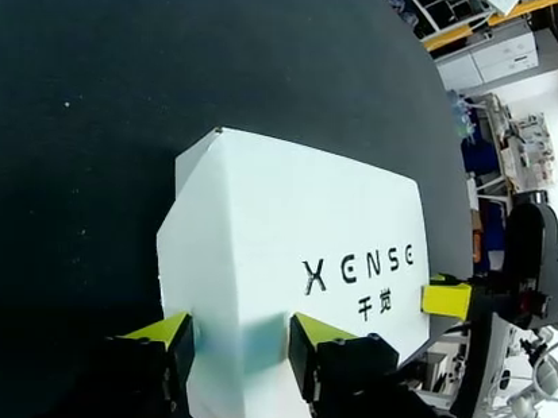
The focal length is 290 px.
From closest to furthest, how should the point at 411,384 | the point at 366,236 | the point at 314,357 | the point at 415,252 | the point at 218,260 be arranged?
1. the point at 314,357
2. the point at 218,260
3. the point at 366,236
4. the point at 415,252
5. the point at 411,384

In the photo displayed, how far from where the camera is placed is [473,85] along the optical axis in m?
3.361

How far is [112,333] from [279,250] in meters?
0.083

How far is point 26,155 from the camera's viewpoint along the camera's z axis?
0.087 meters

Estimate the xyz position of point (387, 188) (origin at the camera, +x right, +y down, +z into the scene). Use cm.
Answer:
(7.0, -1.4, 17.5)

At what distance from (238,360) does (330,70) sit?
24.7 cm

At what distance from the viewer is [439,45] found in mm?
815

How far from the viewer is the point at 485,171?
11.496ft

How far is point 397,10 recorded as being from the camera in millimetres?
2420

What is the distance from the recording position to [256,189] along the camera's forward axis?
10.4cm

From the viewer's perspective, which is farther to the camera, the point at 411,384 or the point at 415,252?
the point at 411,384

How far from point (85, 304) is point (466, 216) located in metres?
0.661

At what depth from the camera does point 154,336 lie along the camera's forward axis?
0.077 m

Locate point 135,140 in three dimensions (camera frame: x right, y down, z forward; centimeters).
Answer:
(-6.8, -3.4, 12.3)

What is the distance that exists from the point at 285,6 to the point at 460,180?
504 mm

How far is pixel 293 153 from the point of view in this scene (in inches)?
4.81

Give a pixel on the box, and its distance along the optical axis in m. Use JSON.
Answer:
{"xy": [295, 233], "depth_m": 0.113}

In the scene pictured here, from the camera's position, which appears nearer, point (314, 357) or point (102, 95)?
point (314, 357)
